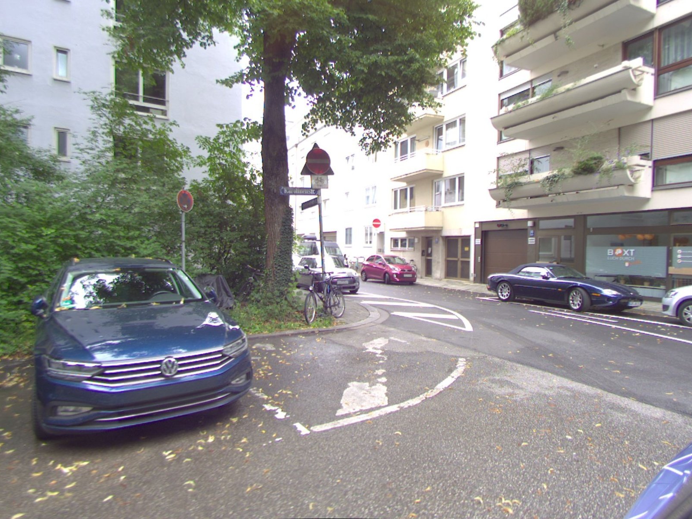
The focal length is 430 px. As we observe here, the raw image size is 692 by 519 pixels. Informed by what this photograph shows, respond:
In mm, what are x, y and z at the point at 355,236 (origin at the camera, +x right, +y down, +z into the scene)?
(725, -1711, 32715)

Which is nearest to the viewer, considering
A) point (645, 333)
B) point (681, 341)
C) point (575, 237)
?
point (681, 341)

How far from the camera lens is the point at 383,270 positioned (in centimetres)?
2192

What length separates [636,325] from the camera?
910 cm

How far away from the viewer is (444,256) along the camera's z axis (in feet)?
75.8

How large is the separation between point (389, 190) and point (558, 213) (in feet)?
41.1

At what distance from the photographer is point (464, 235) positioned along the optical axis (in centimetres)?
2186

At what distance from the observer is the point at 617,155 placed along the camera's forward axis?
1473cm

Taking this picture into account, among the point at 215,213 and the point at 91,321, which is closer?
the point at 91,321

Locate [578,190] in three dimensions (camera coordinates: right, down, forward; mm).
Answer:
(8526, -2462, 16019)

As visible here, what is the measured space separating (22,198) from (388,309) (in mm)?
8653

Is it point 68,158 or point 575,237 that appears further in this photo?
point 575,237

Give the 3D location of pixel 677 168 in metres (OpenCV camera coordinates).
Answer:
(10.15, -2.67, 13.44)

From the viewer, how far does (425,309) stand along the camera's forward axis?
37.1 feet

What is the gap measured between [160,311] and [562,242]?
58.7 feet

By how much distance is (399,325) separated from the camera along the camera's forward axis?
8999 mm

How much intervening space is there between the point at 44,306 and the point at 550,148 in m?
17.6

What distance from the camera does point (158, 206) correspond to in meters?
9.84

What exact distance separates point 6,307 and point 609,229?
55.1ft

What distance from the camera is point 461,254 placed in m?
22.2

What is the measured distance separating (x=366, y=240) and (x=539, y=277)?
19.0 meters

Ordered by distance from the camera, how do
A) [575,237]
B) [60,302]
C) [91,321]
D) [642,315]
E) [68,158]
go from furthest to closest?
[575,237]
[68,158]
[642,315]
[60,302]
[91,321]
